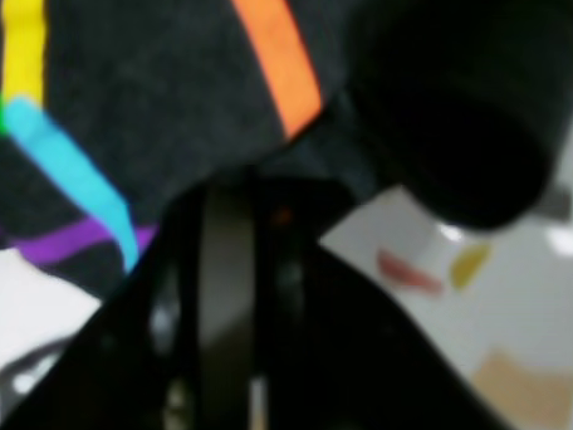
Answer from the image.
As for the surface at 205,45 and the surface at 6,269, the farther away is the surface at 6,269.
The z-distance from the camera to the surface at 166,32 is 137 mm.
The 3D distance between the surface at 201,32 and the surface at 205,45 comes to 3 mm.
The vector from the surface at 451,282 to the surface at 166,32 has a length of 77 mm.
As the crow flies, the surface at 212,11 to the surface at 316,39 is 21 mm.
